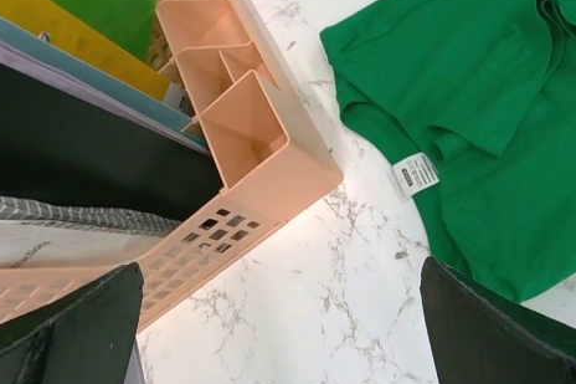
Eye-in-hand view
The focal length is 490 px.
1. will need to grip the white care label, how wide is it
Roughly is fine.
0.03 m
2. If you stretched a string from the white care label at (415, 172) straight to the green t-shirt at (519, 64), how long would it be? Roughly is fine.
0.11 m
